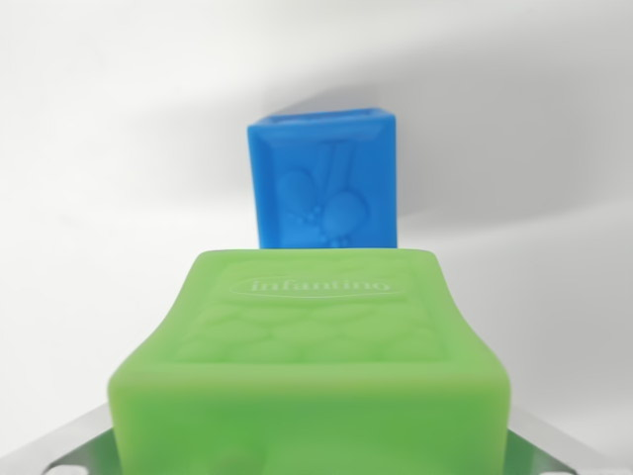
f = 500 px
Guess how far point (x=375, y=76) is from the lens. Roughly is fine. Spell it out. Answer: Twenty-two centimetres.
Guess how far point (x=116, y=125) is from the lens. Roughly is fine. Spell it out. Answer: Twenty-three centimetres.
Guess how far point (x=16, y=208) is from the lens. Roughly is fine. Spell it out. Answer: Twenty-four centimetres.
